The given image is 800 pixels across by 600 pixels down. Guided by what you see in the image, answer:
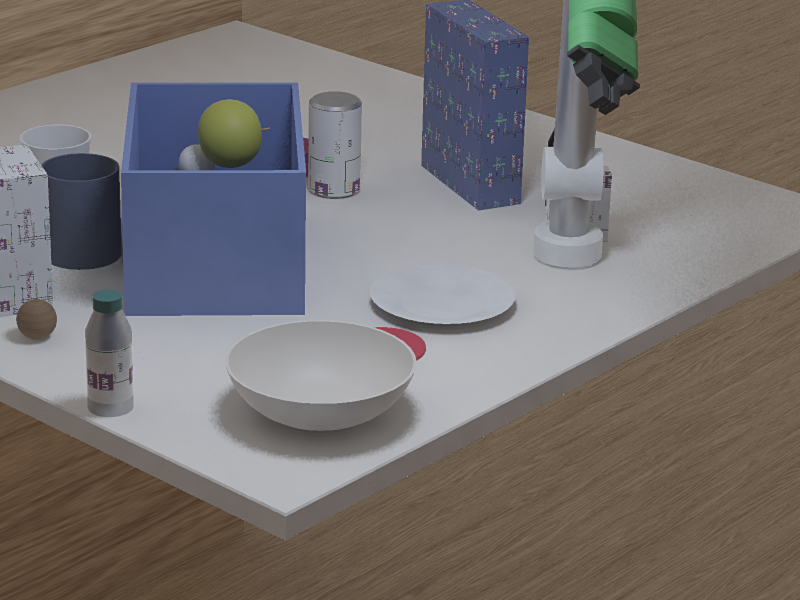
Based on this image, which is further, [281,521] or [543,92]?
[543,92]

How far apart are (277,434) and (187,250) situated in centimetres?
31.1

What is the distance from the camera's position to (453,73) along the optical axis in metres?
2.879

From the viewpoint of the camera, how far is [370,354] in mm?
2417

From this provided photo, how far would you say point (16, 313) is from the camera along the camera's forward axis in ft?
8.407

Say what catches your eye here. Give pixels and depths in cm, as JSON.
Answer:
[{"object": "bottle", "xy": [109, 356], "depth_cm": 231.7}, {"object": "bowl", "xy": [320, 372], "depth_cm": 242.2}]

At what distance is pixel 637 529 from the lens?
3972 millimetres

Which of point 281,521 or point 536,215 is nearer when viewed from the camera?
point 281,521

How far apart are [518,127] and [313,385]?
1.921 feet

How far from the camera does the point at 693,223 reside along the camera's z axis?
2855mm

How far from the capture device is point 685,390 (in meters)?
4.465

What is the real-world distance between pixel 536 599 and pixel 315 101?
3.932 ft

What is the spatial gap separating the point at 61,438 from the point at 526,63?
3.620 ft

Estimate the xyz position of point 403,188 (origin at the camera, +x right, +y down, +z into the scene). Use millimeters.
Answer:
(4, -142, 2938)

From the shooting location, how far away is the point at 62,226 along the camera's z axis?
266.1cm

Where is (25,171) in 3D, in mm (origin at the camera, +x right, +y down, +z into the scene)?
(-407, -140, 2516)

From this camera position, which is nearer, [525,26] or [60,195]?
[60,195]

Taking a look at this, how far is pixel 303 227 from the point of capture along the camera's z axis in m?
2.538
